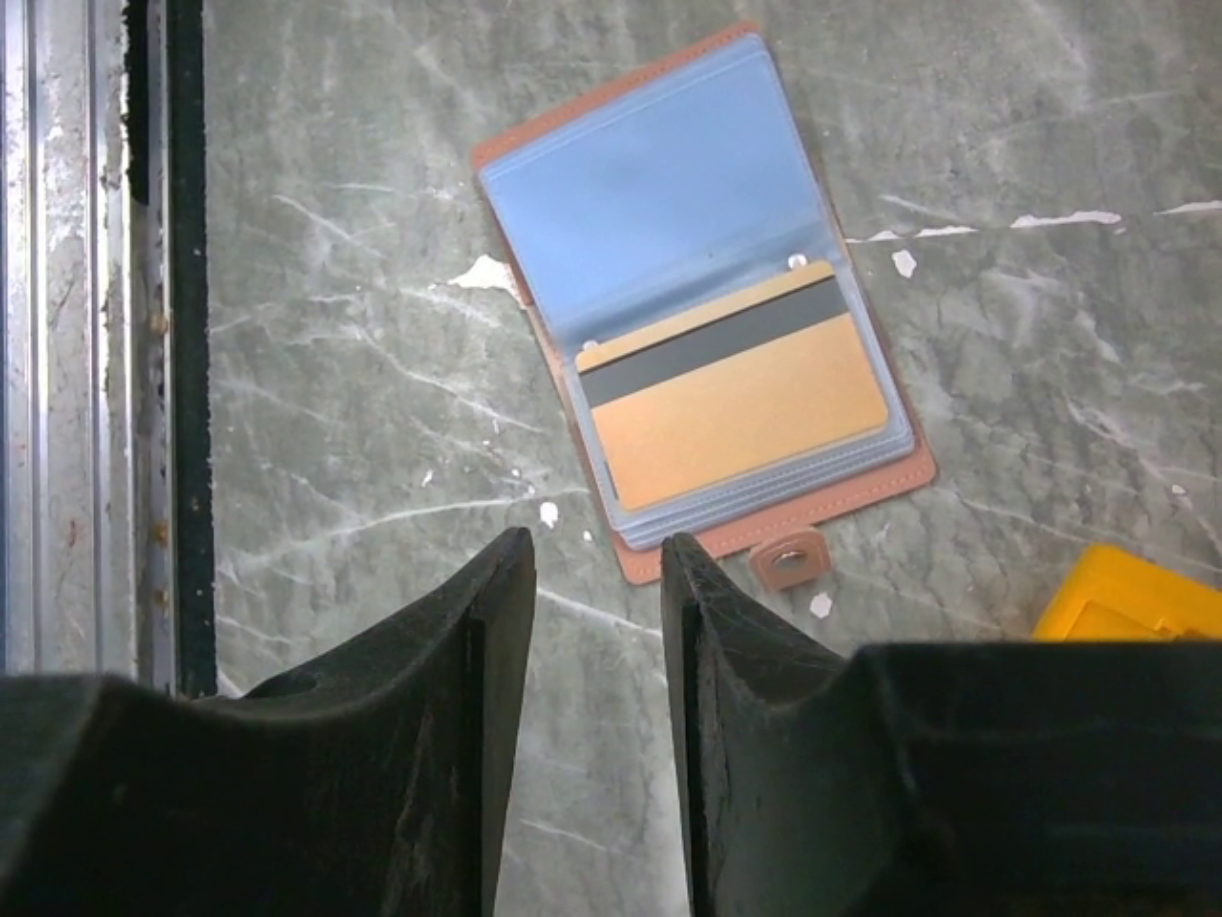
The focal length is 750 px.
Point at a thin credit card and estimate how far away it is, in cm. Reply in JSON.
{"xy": [753, 381], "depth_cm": 23.1}
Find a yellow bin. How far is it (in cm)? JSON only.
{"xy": [1117, 597], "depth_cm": 18.9}
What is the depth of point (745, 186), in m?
0.234
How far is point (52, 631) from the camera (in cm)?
29.6
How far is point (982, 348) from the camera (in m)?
0.233
